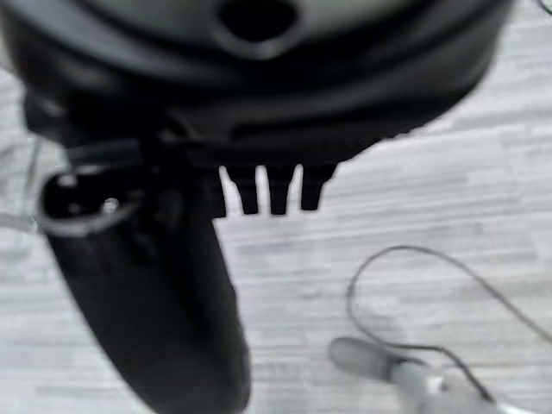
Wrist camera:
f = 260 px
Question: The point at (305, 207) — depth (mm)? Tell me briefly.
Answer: The camera is separated from the point at (305, 207) by 156 millimeters.

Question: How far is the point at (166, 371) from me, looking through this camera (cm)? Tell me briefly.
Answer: Relative to the camera, the point at (166, 371) sits at a depth of 9.2 centimeters.

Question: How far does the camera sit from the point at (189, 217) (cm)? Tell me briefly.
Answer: The range from the camera to the point at (189, 217) is 8.7 centimeters.

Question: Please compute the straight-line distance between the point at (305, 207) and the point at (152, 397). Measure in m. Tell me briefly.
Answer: A string stretched from the point at (305, 207) to the point at (152, 397) would measure 0.113 meters.

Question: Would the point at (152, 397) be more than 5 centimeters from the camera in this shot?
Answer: yes

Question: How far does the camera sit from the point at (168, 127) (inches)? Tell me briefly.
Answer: The camera is separated from the point at (168, 127) by 2.4 inches.

